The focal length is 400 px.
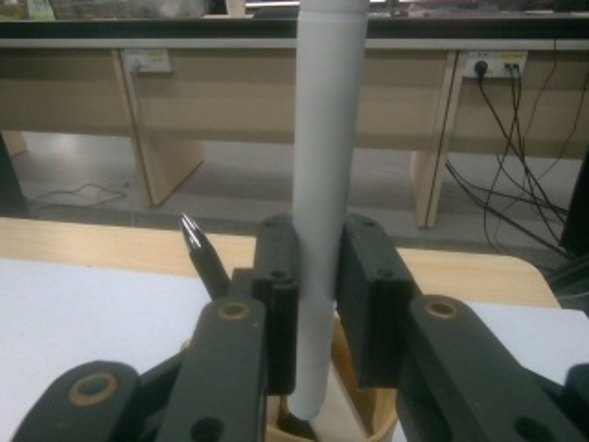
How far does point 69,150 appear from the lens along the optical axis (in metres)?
2.50

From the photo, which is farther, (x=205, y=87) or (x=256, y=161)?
(x=256, y=161)

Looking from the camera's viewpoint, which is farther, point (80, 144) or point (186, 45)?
point (80, 144)

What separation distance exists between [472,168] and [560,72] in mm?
849

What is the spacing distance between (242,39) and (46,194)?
4.414 feet

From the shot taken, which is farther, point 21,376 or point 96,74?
point 96,74

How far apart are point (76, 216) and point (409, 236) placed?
1473mm

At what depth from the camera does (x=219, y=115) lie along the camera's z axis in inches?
61.40

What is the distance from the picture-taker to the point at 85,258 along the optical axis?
39.7 centimetres

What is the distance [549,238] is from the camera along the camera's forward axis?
1608 mm

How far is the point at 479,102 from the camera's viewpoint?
54.25 inches

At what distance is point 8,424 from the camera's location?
226 mm

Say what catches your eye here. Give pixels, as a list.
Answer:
- white pen [328,185]

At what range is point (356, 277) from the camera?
8.0 centimetres

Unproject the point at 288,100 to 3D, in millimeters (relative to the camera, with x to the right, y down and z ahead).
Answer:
(-25, -450, 1493)

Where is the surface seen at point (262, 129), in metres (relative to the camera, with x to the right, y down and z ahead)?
(-0.127, -0.358, 1.568)

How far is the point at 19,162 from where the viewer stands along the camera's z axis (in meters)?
2.33

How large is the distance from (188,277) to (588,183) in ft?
3.82
